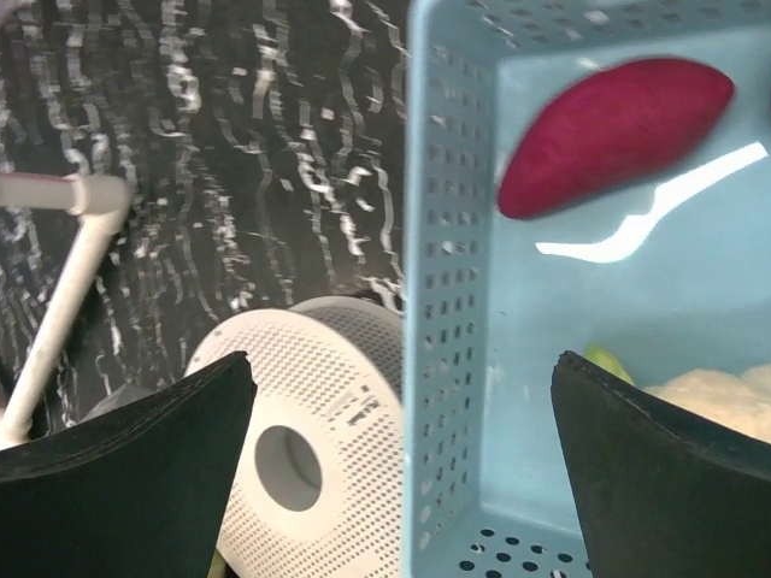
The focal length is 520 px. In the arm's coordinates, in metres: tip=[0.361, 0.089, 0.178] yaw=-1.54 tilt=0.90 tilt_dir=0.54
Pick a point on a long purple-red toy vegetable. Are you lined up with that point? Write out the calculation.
Long purple-red toy vegetable: at (612, 134)
Where the gripper would land if lowered vertically: (554, 299)
Gap right in the picture ≈ 0.034 m
Gap up in the picture ≈ 0.079 m
Picture right, in the arm's axes = (cos(yaw), sin(yaw)) = (cos(-1.54), sin(-1.54)) = (0.031, -1.000)
Picture up, in the arm's axes = (-sin(yaw), cos(yaw)) = (1.000, 0.031)
Move = gap right · picture right + gap up · picture up = 0.034 · (0.031, -1.000) + 0.079 · (1.000, 0.031) = (0.080, -0.032) m
Target = tip + move = (0.361, 0.089) + (0.080, -0.032) = (0.441, 0.057) m
Distance to move = √(0.080² + (-0.032)²) = 0.086 m
Lined up (within 0.02 m)? 0.086 ≥ 0.02, so no
